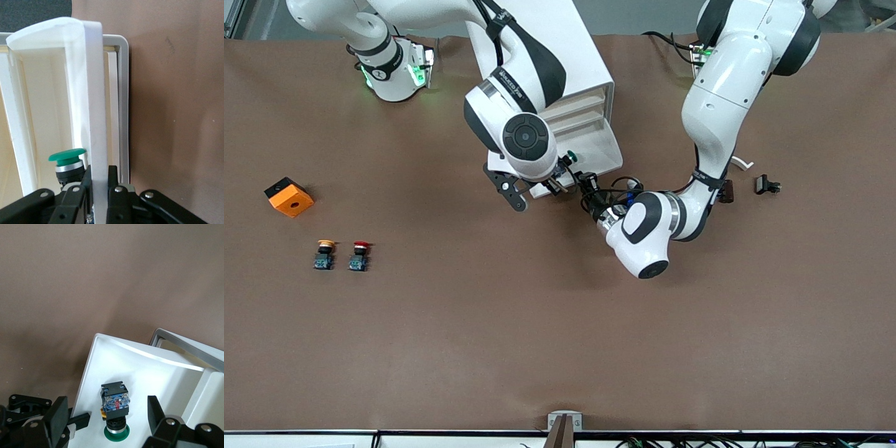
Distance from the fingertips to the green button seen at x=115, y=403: 7.4 cm.
